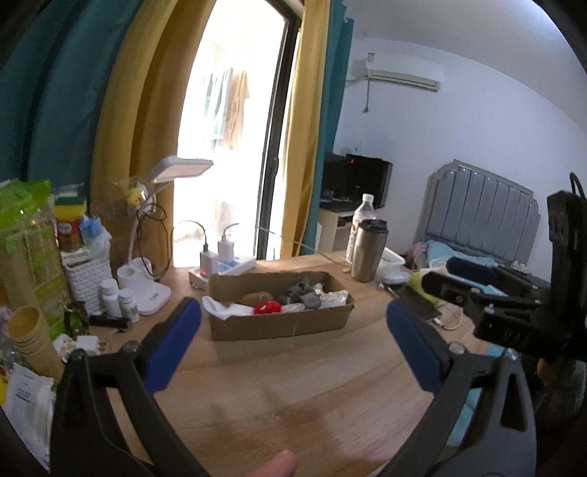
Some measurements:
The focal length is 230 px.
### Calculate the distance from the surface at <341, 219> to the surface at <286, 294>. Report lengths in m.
1.253 m

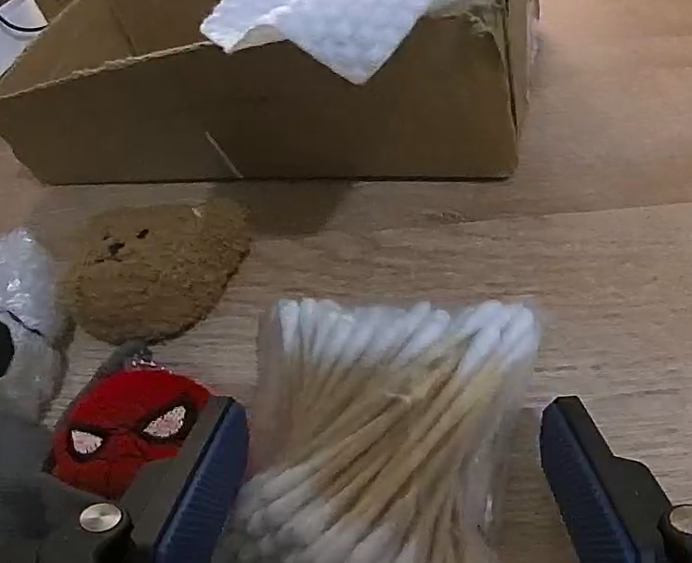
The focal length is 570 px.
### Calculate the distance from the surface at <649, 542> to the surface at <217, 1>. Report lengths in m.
0.320 m

